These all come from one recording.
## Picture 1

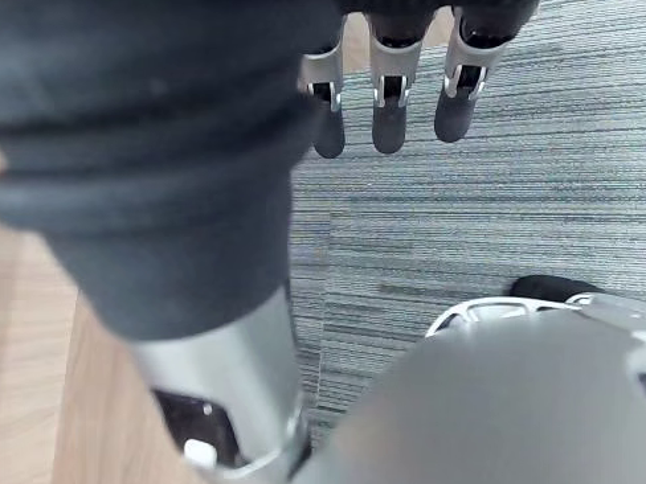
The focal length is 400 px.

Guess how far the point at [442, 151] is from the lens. approx. 60.8 cm
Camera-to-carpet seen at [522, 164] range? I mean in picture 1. approx. 56.1 cm
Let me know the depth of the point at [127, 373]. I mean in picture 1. approx. 70.4 cm
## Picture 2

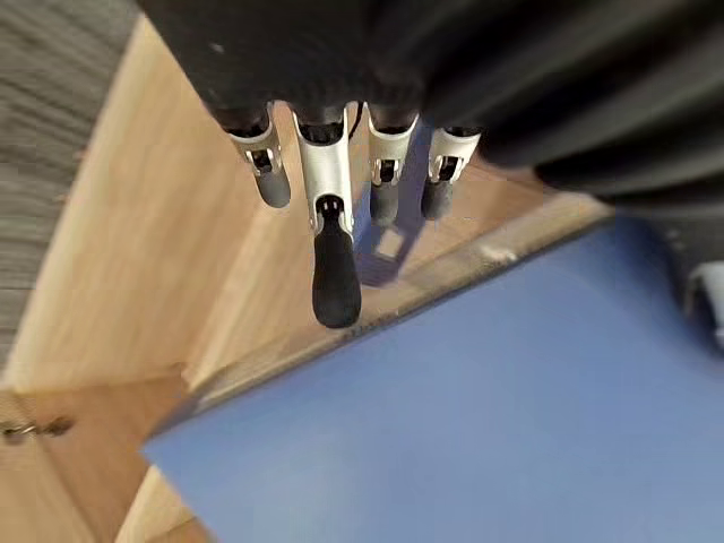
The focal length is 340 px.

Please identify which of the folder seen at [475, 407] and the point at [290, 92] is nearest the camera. the point at [290, 92]
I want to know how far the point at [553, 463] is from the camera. approx. 12.4 cm
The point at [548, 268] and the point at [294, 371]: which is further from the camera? the point at [294, 371]
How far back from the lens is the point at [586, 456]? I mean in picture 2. approx. 12.2 cm
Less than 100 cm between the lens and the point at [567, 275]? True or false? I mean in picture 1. true
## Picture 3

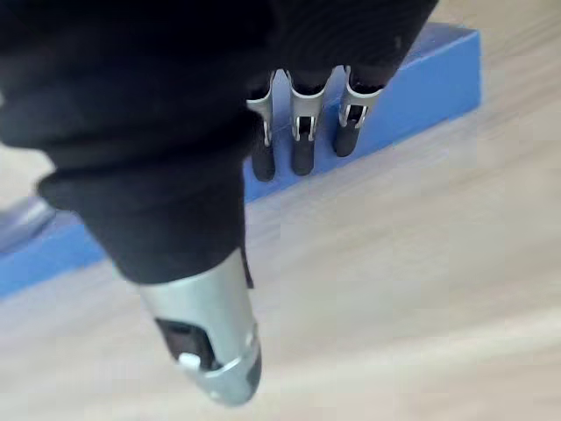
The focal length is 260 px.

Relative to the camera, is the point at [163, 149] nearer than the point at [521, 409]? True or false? true
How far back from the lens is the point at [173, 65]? approx. 4.0 cm
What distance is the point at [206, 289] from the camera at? approx. 5.6 cm
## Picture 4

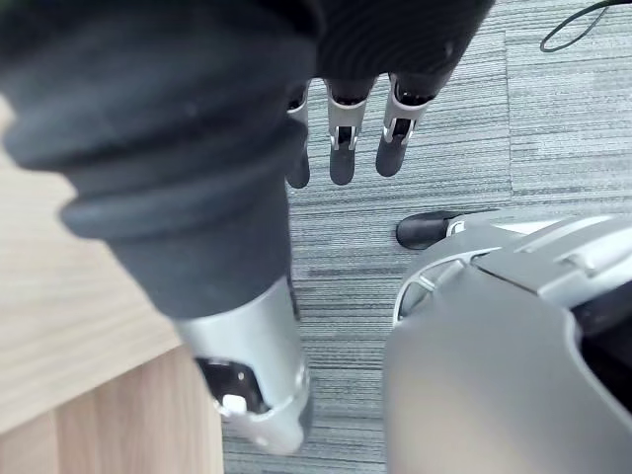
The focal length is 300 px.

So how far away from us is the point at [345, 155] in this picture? approx. 17.7 cm
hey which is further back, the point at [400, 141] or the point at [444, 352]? the point at [400, 141]
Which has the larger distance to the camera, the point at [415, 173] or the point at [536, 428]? the point at [415, 173]
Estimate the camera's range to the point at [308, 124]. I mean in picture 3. approx. 13.0 cm
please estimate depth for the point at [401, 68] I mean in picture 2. approx. 6.1 cm
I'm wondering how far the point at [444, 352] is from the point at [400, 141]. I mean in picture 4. approx. 10.8 cm
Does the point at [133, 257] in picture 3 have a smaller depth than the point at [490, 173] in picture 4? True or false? true
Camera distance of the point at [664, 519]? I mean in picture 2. approx. 11.5 cm
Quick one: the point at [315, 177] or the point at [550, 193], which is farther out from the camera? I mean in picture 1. the point at [315, 177]
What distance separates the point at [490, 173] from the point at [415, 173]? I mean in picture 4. approx. 13.1 cm
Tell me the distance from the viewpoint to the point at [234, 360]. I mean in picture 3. approx. 6.5 cm
